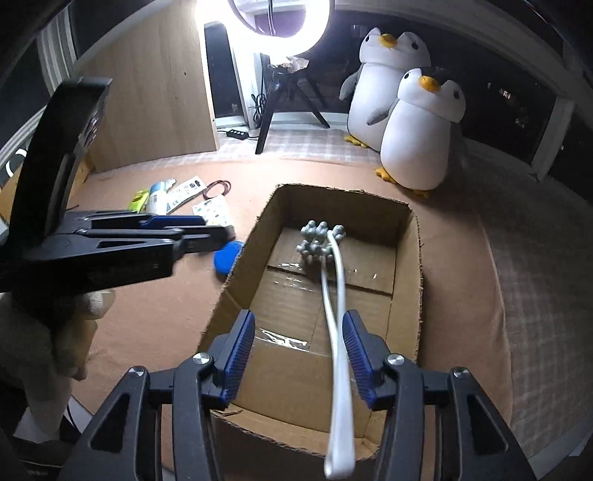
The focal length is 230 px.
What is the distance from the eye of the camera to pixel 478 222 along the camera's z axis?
301 mm

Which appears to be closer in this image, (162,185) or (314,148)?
(162,185)

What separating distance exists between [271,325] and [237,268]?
0.07 meters

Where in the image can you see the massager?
(335,292)

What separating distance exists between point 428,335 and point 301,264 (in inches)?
6.83

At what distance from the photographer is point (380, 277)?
0.26 meters

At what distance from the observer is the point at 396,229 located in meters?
0.27

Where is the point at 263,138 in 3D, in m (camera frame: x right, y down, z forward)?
(-0.070, -0.244, 0.423)

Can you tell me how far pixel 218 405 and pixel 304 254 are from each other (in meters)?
0.21

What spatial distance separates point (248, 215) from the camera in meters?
0.34

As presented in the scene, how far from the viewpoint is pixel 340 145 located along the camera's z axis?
1.438 ft

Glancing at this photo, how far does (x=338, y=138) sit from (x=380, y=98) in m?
0.15

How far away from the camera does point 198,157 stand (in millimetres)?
468

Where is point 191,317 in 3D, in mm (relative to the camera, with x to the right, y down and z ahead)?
(-129, 73, 254)

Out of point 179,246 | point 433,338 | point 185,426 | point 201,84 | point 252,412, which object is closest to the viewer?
point 185,426

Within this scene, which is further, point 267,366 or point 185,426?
point 267,366

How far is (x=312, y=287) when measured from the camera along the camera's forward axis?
0.853ft

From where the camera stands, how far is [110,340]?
23.5 centimetres

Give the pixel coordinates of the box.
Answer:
(416, 266)
